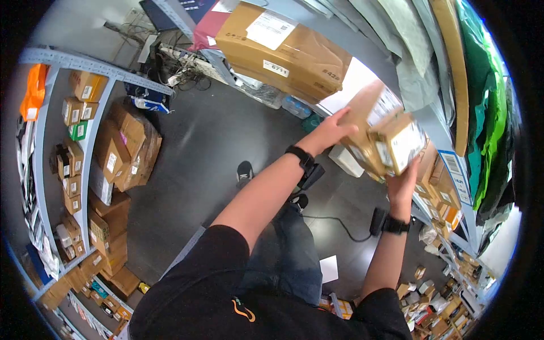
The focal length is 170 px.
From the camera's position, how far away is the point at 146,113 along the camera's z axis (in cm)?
100.1

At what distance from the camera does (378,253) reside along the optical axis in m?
0.312

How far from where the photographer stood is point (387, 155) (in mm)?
308

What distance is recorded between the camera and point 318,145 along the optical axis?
0.358 metres

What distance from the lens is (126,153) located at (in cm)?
91.7

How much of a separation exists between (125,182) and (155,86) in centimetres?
68.5

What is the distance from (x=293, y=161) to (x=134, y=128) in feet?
3.435

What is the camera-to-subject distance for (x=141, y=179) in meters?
1.015

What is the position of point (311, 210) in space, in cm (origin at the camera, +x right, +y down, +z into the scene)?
(34.9, 28.8, 113.8)

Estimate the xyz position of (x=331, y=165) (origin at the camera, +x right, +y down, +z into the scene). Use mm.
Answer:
(436, -17, 1002)

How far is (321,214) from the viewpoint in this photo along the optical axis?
114.2 centimetres

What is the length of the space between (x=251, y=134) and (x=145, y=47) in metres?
0.962

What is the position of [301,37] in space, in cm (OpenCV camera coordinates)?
(8.0, -25.5, 26.2)

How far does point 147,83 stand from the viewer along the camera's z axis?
77.3cm

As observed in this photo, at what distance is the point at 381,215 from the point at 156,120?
4.349ft

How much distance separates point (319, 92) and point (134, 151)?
1.112m

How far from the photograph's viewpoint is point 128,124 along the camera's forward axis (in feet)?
2.821
